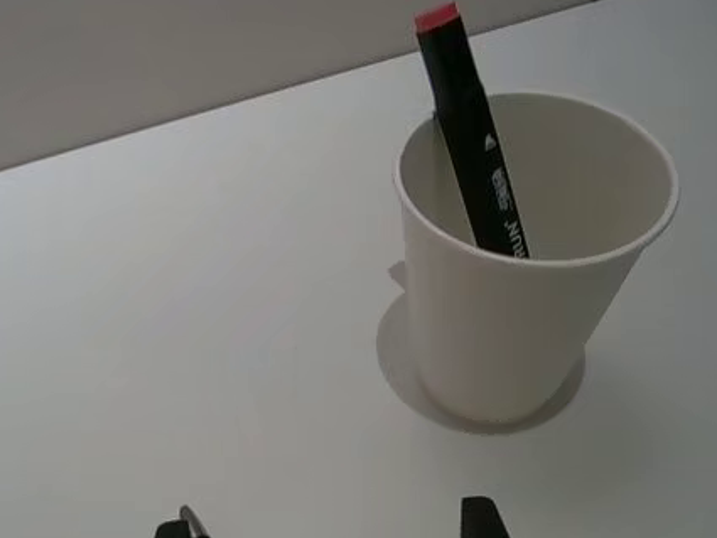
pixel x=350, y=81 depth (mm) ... 461
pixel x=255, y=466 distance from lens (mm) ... 266
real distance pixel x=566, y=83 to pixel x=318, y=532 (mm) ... 345
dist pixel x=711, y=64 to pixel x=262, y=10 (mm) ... 305
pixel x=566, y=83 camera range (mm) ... 463
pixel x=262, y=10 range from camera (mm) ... 414
